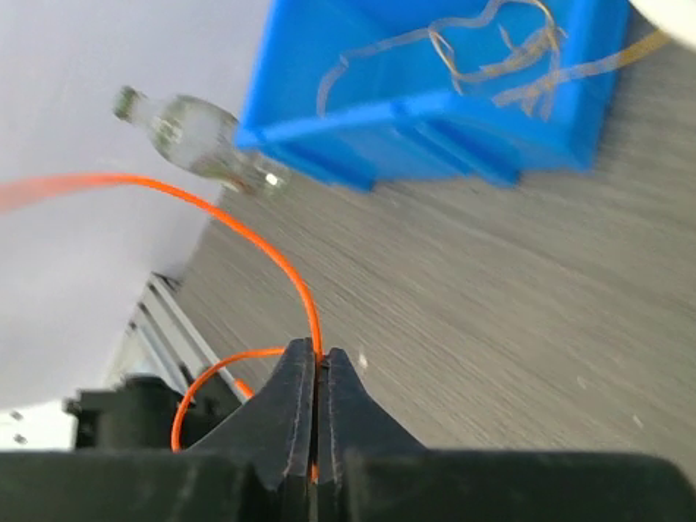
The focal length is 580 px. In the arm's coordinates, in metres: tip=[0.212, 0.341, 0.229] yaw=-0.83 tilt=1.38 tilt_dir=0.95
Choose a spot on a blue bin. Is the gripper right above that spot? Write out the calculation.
Blue bin: pixel (443, 144)
Spot straight below the gripper: (637, 443)
Offset right in the image ≈ -0.040 m
Offset up in the image ≈ 0.157 m
Image right, in the arm's axes = (cos(yaw), sin(yaw)) = (cos(-0.83), sin(-0.83)) = (0.675, -0.738)
Image up, in the arm's axes = (-sin(yaw), cos(yaw)) = (0.738, 0.675)
Move = offset right * image right + offset up * image up = -0.040 * (0.675, -0.738) + 0.157 * (0.738, 0.675) = (0.089, 0.135) m
New position = tip + move = (0.212, 0.341) + (0.089, 0.135) = (0.301, 0.476) m
Distance to move = sqrt(0.089^2 + 0.135^2) = 0.162 m
Lined up (within 0.02 m)? 0.162 >= 0.02, so no
